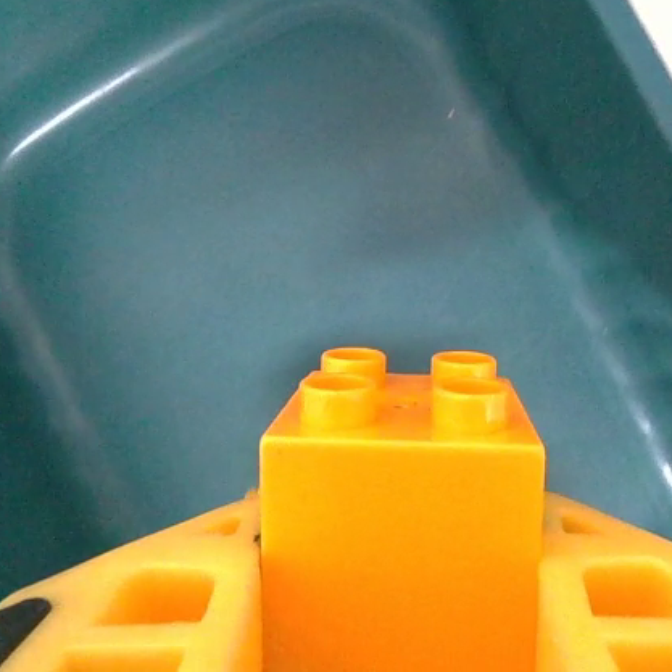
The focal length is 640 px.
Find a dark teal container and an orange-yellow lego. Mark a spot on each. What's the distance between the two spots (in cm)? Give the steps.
Dark teal container: at (252, 221), depth ≈ 16.3 cm
Orange-yellow lego: at (398, 543), depth ≈ 6.8 cm
Gap in the image plane ≈ 5.9 cm
Depth gap = 16.3 - 6.8 = 9.5 cm
Straight-line distance = √(gap in the image plane² + depth gap²) = √(5.9² + 9.5²) = 11.2 cm
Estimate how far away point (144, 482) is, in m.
0.166
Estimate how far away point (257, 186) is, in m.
0.163
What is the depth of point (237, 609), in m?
0.061
